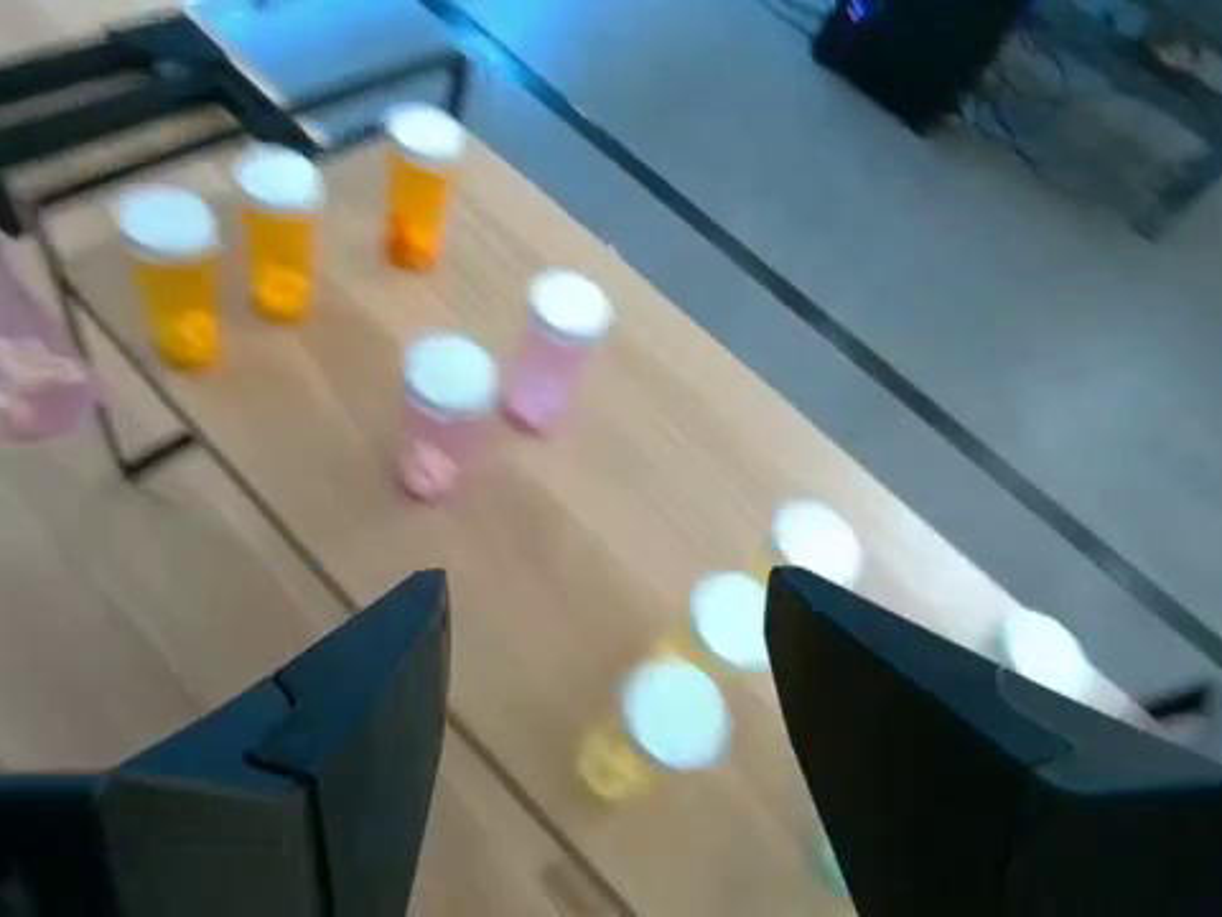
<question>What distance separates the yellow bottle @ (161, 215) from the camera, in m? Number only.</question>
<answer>0.253</answer>
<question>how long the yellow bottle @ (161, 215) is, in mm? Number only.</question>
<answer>63</answer>
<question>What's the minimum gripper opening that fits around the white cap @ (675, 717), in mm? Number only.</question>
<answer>28</answer>
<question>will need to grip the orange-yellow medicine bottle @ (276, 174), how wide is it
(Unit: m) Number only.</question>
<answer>0.024</answer>
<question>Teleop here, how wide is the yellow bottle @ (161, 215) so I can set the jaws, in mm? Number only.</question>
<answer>27</answer>
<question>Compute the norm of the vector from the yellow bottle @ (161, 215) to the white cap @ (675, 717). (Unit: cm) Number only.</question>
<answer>21.0</answer>
